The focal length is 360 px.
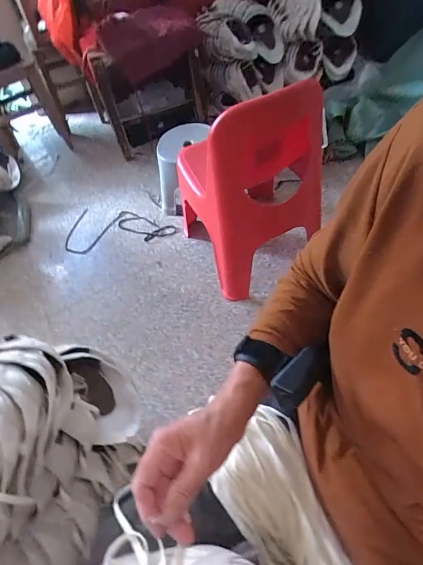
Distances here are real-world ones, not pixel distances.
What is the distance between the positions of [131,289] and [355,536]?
3.172 feet

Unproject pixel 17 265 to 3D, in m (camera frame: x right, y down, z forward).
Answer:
(-0.719, -0.064, 1.347)

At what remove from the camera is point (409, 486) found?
1.102 feet

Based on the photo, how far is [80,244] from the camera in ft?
4.448

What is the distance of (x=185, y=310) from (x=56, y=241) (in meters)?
0.613

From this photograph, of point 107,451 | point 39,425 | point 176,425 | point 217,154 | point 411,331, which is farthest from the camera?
point 217,154

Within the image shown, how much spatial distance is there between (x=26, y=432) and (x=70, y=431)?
11.2cm

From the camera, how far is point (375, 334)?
316 mm

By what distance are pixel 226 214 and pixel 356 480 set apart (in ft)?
2.433

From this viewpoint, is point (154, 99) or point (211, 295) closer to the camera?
point (211, 295)

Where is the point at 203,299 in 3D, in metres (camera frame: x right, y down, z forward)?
(-0.026, 0.053, 1.156)

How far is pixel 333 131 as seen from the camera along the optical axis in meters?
1.460

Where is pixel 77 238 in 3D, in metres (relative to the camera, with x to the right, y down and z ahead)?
(-0.507, -0.168, 1.377)

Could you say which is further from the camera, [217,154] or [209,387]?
[209,387]

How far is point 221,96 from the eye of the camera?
1.684 metres

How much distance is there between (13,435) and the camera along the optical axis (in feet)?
1.591

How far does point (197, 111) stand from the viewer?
173.1 cm

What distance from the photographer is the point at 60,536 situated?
0.562 metres

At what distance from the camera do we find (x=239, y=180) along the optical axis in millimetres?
970

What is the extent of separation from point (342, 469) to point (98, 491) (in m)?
0.445

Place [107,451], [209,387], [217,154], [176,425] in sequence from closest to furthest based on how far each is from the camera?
[176,425] → [107,451] → [217,154] → [209,387]

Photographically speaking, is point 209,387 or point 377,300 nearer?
point 377,300

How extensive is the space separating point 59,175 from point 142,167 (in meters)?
0.444
